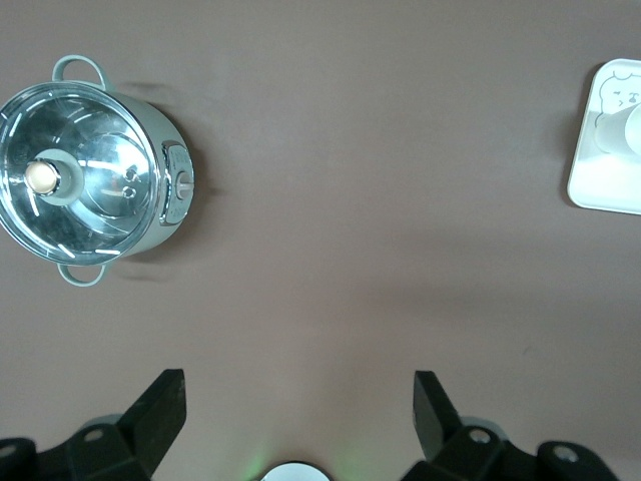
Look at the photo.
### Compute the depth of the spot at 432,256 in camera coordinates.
The scene depth at the spot at 432,256 is 64.3 cm.

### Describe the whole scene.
A light-coloured pot with a clear lid and two loop handles sits at the upper left of a plain greyish-beige surface. At the right edge is a white tray with a cartoon face drawn on it and a white cup-like object on top. Black gripper parts show at the bottom corners, with a white rounded object between them at the bottom edge.

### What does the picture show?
A view of a plain surface with a lidded pot on the left, a white tray on the right and black gripper parts along the bottom.

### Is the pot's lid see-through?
Yes, the lid is clear.

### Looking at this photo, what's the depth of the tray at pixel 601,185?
The distance from the camera to the tray at pixel 601,185 is 60.6 cm.

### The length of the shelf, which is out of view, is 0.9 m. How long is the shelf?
0.9 m

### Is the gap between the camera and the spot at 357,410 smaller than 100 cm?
yes

